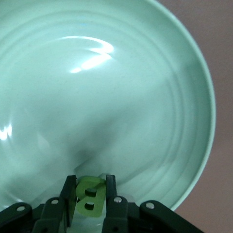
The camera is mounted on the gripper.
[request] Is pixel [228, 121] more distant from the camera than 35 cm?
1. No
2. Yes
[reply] 1
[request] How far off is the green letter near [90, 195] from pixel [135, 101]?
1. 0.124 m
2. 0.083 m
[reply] 2
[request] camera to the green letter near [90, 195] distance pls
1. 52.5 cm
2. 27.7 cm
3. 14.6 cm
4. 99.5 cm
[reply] 3
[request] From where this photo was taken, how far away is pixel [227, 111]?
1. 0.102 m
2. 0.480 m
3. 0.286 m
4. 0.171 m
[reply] 4
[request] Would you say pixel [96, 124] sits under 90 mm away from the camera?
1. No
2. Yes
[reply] 1
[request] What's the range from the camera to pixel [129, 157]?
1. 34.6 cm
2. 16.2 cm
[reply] 2
